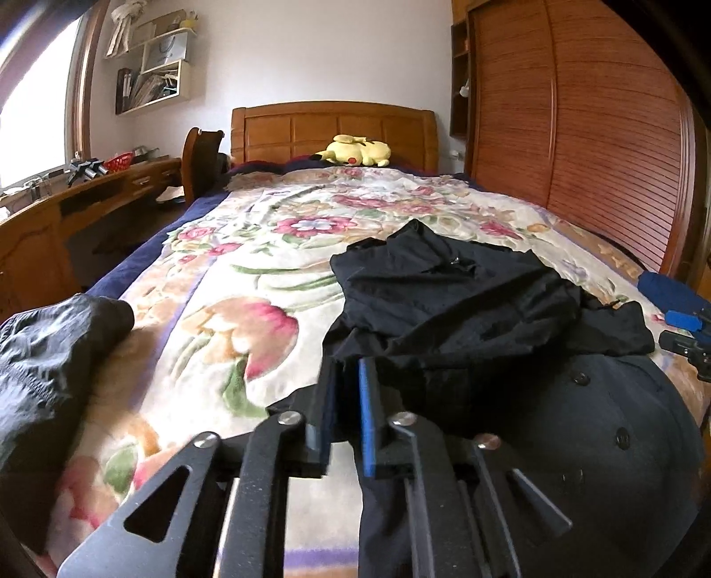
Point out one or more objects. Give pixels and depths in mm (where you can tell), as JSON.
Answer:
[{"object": "slatted wardrobe", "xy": [613, 147]}, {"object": "yellow plush toy", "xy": [356, 151], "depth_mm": 1441}, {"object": "large black buttoned coat", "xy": [480, 320], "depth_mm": 277}, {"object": "floral bedspread", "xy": [249, 285], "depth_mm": 390}]

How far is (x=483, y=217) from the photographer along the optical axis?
78.1 centimetres

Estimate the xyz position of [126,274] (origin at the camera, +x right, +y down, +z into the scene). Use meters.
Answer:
(-0.442, -0.049, 0.416)

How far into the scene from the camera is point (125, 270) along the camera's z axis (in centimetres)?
43.1

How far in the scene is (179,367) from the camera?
0.24m

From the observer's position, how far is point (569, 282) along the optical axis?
338 mm

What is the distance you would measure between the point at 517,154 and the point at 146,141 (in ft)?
7.70

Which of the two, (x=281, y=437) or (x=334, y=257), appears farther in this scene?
(x=334, y=257)

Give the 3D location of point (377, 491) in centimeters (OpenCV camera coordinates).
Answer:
(1.8, 11.8, 13.8)

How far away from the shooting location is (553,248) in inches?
23.02

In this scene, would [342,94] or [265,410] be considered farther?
[342,94]

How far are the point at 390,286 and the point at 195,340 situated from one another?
248 millimetres

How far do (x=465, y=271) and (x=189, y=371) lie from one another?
0.42m

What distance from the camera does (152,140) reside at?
1.33m

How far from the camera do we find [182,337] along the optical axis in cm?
28.2

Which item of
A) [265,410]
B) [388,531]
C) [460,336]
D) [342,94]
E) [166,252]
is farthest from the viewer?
[342,94]

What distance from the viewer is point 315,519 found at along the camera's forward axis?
12.6 centimetres

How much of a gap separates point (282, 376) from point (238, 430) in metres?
0.07
